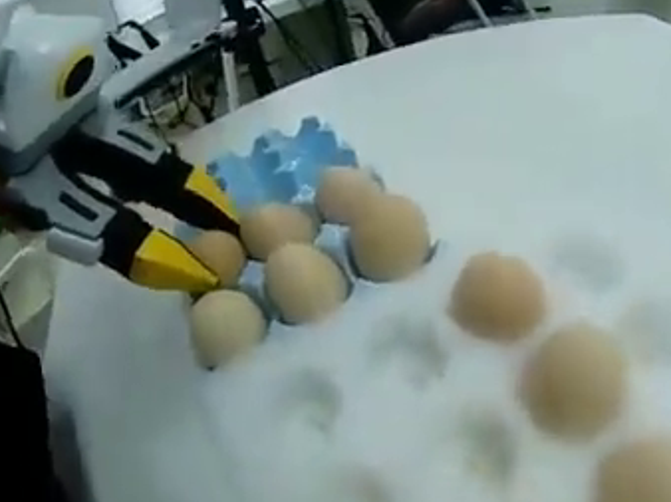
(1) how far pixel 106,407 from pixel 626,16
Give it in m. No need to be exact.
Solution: That's roughly 1.08m.
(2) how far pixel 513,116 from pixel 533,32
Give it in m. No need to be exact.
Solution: That's roughly 0.36m.
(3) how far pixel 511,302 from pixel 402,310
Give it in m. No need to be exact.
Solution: That's roughly 0.05m.
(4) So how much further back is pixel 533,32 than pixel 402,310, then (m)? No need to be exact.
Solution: Pixel 533,32 is farther by 0.39m.
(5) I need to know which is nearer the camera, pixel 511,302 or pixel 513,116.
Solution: That would be pixel 511,302.
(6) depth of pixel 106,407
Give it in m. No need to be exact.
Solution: Its depth is about 0.24m.
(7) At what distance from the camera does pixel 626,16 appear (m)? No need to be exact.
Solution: Roughly 0.66m from the viewpoint.
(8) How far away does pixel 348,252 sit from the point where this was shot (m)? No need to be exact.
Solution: Somewhere near 0.23m.
